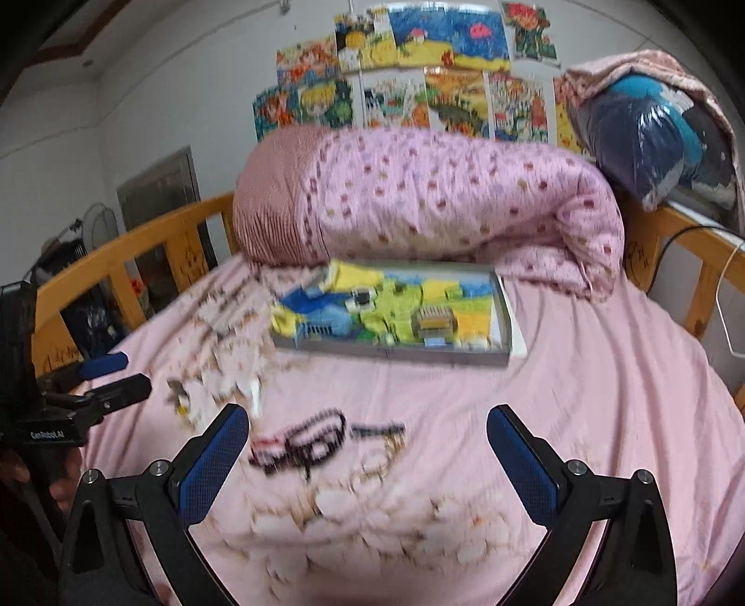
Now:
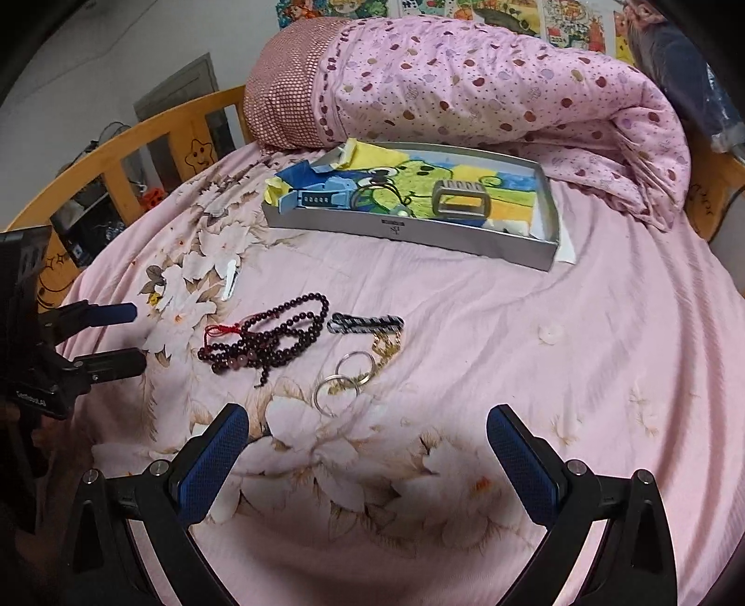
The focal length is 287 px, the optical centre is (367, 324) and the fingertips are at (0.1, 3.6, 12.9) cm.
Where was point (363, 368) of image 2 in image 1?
[381, 461]
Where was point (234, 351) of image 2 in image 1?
[278, 459]
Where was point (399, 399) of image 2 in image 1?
[411, 478]
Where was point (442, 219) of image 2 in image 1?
[421, 343]
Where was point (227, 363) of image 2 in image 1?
[276, 468]
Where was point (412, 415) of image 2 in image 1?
[422, 487]
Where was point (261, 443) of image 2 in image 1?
[318, 522]
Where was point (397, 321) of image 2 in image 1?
[400, 426]
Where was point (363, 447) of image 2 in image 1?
[393, 513]
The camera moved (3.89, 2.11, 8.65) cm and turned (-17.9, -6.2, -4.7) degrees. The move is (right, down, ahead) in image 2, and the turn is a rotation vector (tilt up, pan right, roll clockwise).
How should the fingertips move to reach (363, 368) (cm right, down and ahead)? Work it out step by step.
Match in image 1: (381, 461)
Lens distortion: small
Without the rotation = (381, 461) rotated by (17.9, 6.2, 4.7) degrees = (403, 365)
Parallax in x = 403 - 363 = 40 px
Pixels from centre = 403 - 367 = 36 px
Depth = (focal length × move right - pixels from centre × move ahead) / parallax = (287 × 3.89 - 36 × 8.65) / 40 = (1116.43 - 311.4) / 40 = 805.03 / 40 = 20.1 cm
Right of the camera = (x - centre x) × depth / focal length = (363 - 367) × 20.1 / 287 = -0.3 cm
Down from the camera = (y - centre y) × depth / focal length = (368 - 324) × 20.1 / 287 = 3.1 cm
Offset = (right, down, depth) - fingertips = (-0.3, 3.1, 20.1) - (0.1, 3.6, 12.9) = (-0.4, -0.5, 7.2) cm
Would closing now pinch that exact spot? no
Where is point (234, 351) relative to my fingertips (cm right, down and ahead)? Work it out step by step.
Match in image 1: (278, 459)
Lens distortion: large, but it has little effect on this depth
Without the rotation = (278, 459) rotated by (17.9, 6.2, 4.7) degrees = (311, 353)
Parallax in x = 311 - 234 = 77 px
Pixels from centre = 311 - 367 = -56 px
Depth = (focal length × move right - pixels from centre × move ahead) / parallax = (287 × 3.89 - (-56) × 8.65) / 77 = (1116.43 - (-484.4)) / 77 = 1600.83 / 77 = 20.8 cm
Right of the camera ≈ -10.5 cm
Down from the camera ≈ 2.1 cm
Offset = (right, down, depth) - fingertips = (-10.5, 2.1, 20.8) - (0.1, 3.6, 12.9) = (-10.6, -1.5, 7.9) cm
Would closing now pinch that exact spot? no
